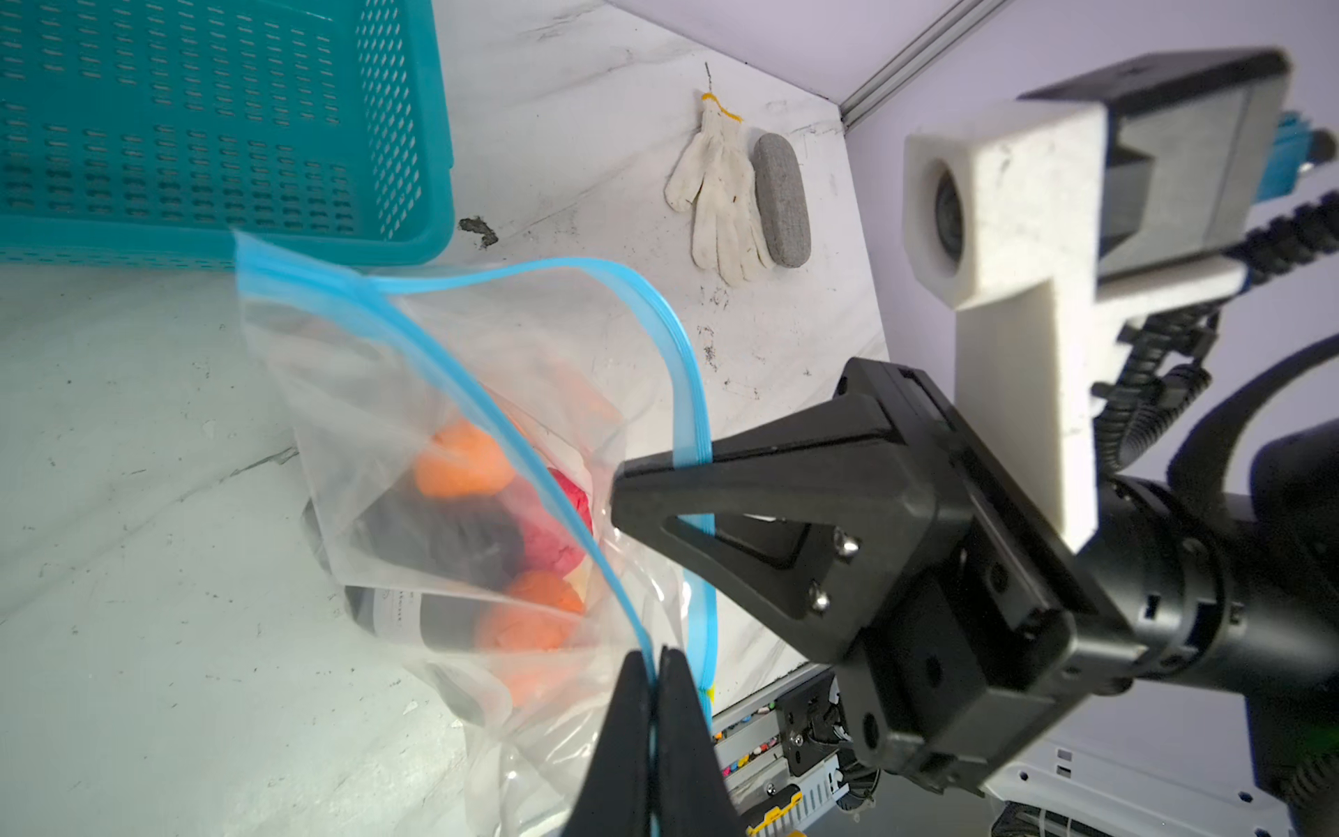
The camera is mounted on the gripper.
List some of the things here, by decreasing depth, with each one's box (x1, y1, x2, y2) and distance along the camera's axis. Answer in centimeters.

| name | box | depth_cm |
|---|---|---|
| white cotton glove | [665, 93, 774, 284] | 54.8 |
| teal plastic basket | [0, 0, 455, 268] | 29.0 |
| black cylindrical object | [935, 171, 965, 264] | 9.8 |

